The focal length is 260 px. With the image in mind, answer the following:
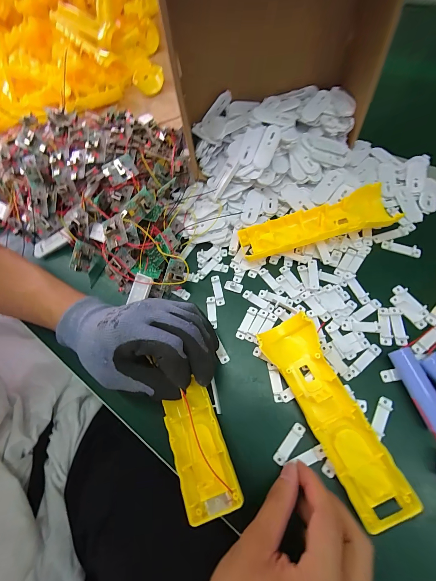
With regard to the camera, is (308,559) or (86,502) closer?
(308,559)

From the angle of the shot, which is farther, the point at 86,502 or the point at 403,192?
the point at 403,192

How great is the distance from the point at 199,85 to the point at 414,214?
38.8 cm

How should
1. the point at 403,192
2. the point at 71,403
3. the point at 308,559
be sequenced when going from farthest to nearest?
the point at 71,403, the point at 403,192, the point at 308,559

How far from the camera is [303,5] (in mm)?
298

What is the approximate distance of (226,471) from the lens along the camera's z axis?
0.663ft

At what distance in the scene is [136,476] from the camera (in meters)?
0.263

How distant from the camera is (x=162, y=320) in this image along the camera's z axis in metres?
0.216

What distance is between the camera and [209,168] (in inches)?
13.35

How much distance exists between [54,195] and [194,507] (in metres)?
0.381

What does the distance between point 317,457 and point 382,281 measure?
0.577ft

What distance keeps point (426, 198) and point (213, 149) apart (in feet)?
0.819

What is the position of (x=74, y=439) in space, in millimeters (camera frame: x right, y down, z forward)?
(-175, 181, 318)

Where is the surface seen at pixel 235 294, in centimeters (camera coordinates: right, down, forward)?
(1.9, 0.4, 29.1)

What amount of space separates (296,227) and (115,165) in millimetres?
223

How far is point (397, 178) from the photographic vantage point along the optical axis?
0.309 metres

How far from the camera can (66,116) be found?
0.342 m

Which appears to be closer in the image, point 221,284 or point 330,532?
point 330,532

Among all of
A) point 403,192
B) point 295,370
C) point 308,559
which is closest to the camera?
point 308,559

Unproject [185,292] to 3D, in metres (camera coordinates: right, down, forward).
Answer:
(-0.037, 0.002, 0.298)

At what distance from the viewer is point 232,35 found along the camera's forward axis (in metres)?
0.331

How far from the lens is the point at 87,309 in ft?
0.855

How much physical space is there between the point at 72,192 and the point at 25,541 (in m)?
0.368
